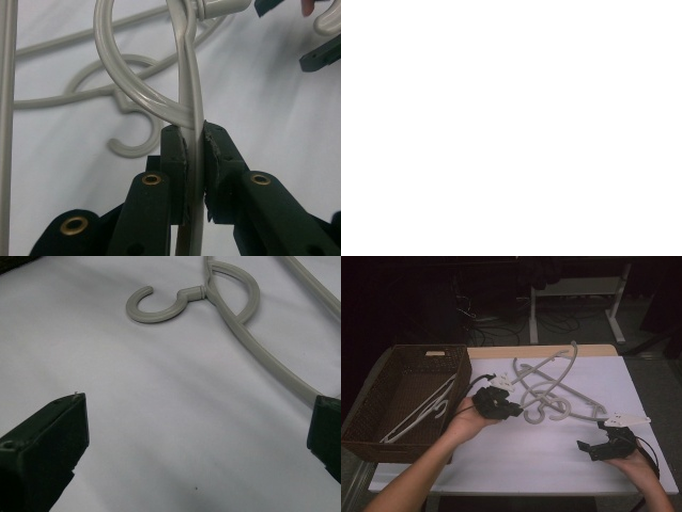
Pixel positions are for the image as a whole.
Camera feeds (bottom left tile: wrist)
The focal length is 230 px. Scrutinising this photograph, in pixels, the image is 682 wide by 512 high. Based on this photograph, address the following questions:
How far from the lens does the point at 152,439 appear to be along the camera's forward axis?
155mm

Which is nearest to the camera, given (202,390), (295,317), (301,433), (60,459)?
(60,459)

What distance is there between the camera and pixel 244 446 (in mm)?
144

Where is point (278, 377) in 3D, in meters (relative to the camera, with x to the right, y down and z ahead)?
(0.081, -0.005, 0.172)

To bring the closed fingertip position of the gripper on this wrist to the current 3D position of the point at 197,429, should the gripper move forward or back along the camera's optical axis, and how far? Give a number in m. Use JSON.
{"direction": "forward", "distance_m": 0.043}

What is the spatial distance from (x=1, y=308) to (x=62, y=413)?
10.94 inches

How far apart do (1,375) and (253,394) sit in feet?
0.701

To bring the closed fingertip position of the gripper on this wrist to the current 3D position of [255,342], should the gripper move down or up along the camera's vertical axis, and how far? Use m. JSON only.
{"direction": "up", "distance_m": 0.040}

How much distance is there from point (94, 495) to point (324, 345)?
20.4 cm

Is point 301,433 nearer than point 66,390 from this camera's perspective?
Yes

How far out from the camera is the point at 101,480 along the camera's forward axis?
14.1cm

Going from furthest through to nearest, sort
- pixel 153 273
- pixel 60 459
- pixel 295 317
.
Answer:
pixel 153 273 → pixel 295 317 → pixel 60 459

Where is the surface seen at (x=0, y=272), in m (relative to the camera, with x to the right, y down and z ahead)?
(-0.232, -0.152, 0.318)

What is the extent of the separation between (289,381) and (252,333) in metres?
0.060

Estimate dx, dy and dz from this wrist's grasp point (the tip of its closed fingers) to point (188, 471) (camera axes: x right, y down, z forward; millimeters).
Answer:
(1, 46, 27)

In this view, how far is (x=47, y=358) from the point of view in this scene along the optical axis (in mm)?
213

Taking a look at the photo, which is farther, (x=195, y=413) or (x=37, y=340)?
(x=37, y=340)

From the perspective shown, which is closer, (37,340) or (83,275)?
(37,340)

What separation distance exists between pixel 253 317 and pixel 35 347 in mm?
210

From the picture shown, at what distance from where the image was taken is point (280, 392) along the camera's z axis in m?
0.164

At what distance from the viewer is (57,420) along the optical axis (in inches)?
2.63

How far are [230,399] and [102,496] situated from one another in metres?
0.104

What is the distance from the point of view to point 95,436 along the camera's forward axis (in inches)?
6.29

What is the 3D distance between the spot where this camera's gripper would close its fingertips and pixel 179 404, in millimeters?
57

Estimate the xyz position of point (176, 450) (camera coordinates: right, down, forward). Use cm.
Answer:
(0.4, 4.2, 14.8)

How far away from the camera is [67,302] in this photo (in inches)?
10.48

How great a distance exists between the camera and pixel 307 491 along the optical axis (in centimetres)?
12.5
